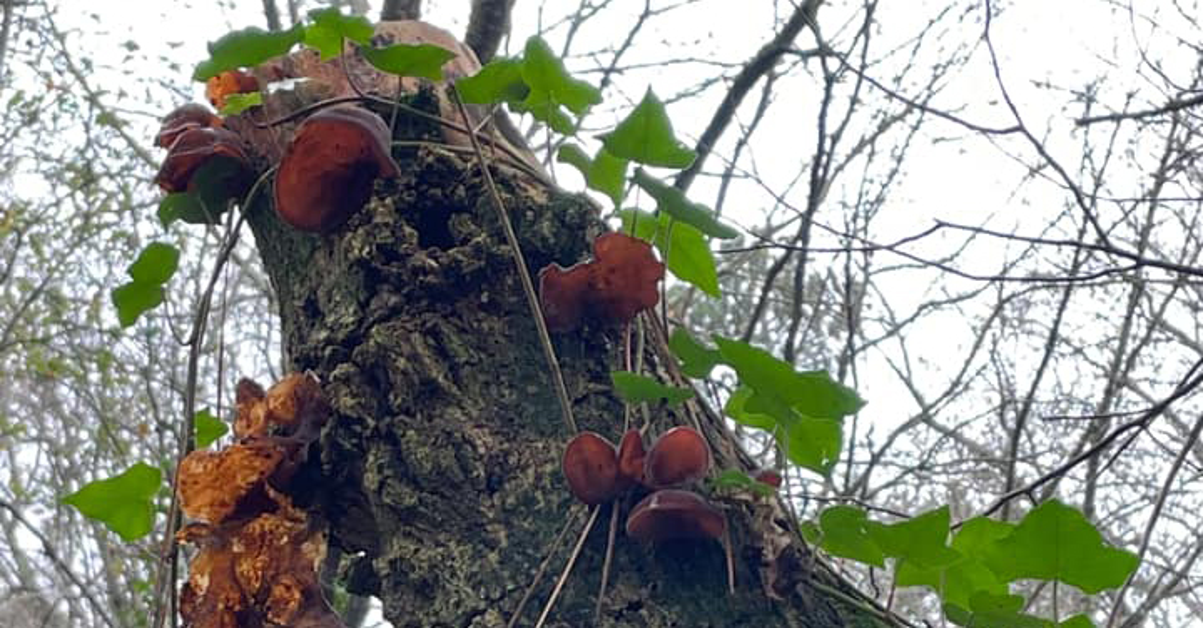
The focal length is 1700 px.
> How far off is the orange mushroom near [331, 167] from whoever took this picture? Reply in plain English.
Relative to the camera, the orange mushroom near [331, 167] sits at a depth of 71.3 cm.
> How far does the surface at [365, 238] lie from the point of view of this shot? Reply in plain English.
The surface at [365, 238] is at a depth of 72.2 cm.
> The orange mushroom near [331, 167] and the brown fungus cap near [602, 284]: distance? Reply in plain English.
The real-world distance between the orange mushroom near [331, 167] and the brown fungus cap near [602, 284] is approximately 12.4 cm.
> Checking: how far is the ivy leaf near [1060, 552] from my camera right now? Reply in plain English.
The depth of the ivy leaf near [1060, 552] is 67.1 cm.
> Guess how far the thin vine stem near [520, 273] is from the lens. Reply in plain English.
The range from the camera to the thin vine stem near [520, 273] is 71.2 cm.
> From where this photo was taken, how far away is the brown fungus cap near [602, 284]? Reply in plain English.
The camera sees the brown fungus cap near [602, 284] at a depth of 70.7 cm.
